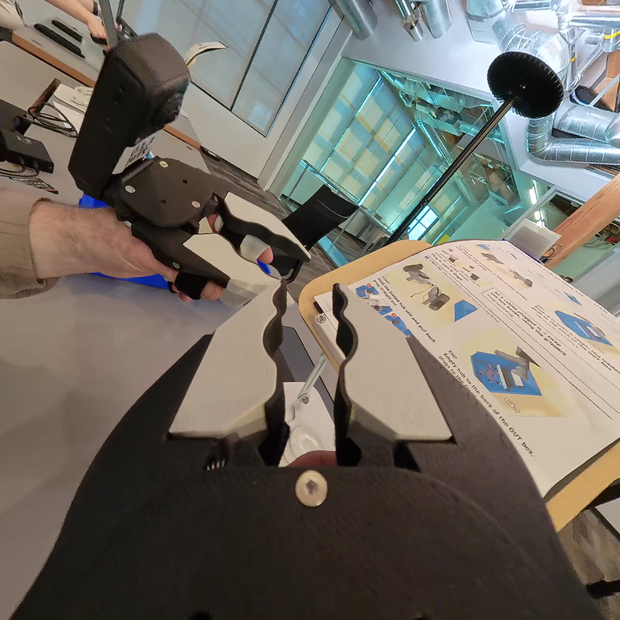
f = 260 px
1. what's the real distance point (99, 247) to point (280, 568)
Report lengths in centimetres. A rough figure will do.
25 cm
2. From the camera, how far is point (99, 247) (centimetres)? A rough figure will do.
21 cm
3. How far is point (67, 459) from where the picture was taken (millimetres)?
231 mm
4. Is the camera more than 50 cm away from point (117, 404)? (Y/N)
N
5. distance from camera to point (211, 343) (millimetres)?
90 mm
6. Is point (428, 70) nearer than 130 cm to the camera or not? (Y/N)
N
